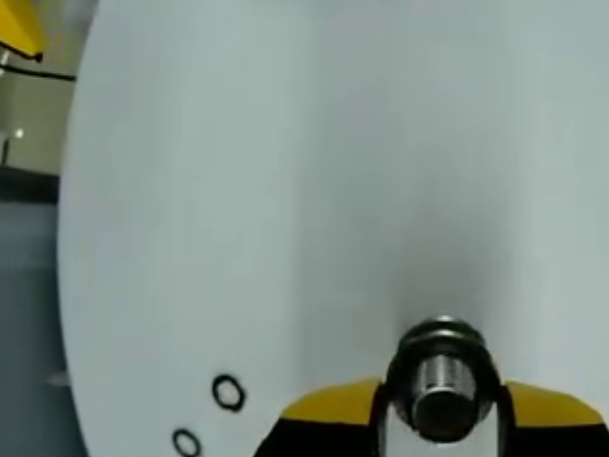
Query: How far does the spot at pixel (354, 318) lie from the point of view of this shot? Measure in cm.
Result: 16.8 cm
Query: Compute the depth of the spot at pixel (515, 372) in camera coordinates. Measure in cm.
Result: 14.5 cm
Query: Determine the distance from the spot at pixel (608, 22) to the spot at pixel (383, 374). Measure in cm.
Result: 19.6 cm
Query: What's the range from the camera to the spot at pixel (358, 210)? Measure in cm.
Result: 17.1 cm
